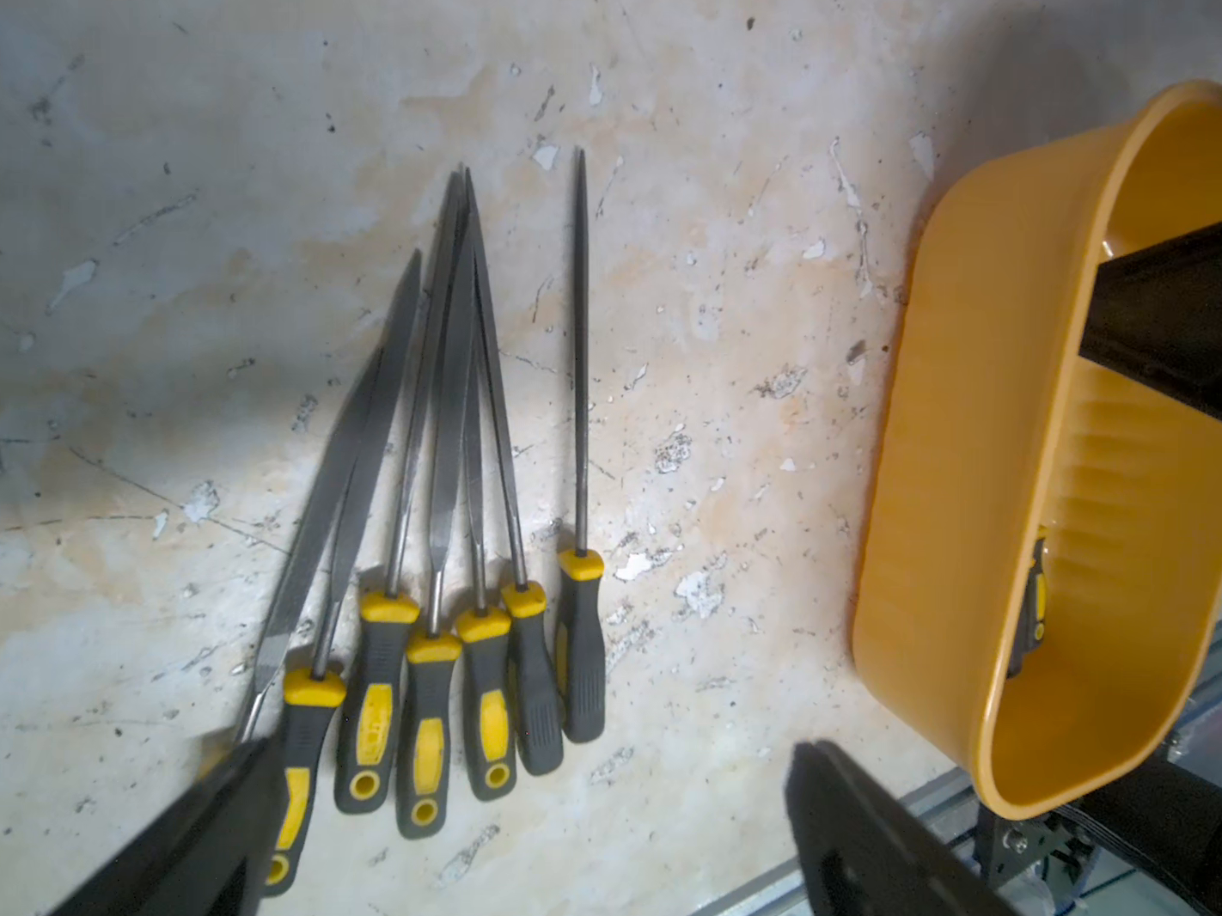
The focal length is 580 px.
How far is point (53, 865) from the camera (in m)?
0.153
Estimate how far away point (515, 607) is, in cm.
17.7
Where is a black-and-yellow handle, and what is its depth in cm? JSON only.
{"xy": [387, 614], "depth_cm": 16.5}
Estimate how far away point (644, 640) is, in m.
0.217
